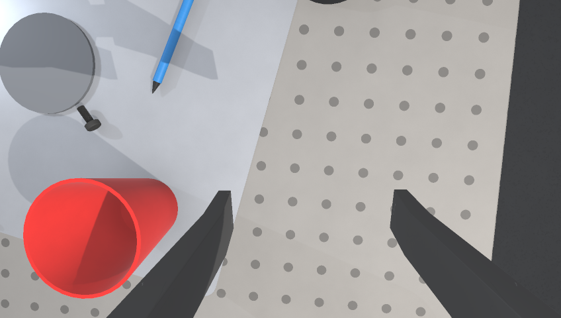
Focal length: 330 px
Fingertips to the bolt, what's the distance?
I'd put it at 11.6 inches.
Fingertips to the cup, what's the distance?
I'd put it at 10.0 inches.
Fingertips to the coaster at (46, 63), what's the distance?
I'd put it at 13.8 inches.
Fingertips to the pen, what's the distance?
I'd put it at 10.3 inches.
